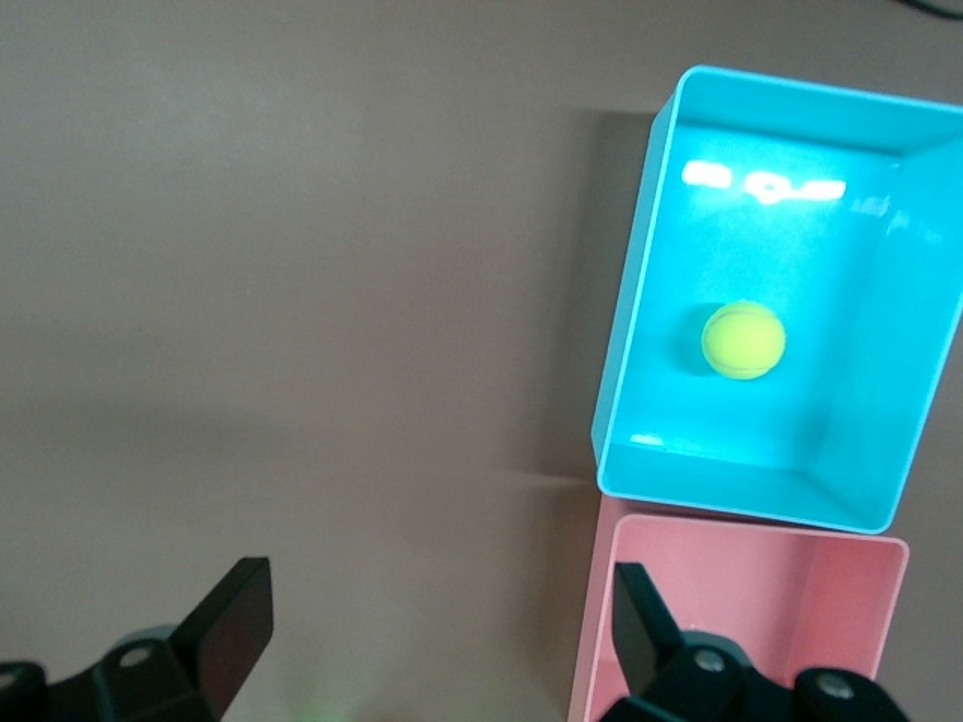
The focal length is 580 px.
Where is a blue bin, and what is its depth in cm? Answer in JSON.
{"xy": [804, 199], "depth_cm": 50.7}
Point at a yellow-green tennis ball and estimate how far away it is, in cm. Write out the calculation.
Position in the image: (744, 337)
Edges: (715, 368), (772, 311)
Span in the image = sqrt((772 - 715)^2 + (368 - 311)^2) = 81 px
Real span: about 6.5 cm
Depth = focal length * real span / span in the image = 580 * 6.5 / 81 = 46.5 cm
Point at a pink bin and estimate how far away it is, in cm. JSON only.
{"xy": [804, 597], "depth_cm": 58.6}
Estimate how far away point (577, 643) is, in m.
0.604
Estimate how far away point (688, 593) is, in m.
0.588
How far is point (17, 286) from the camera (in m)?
0.532
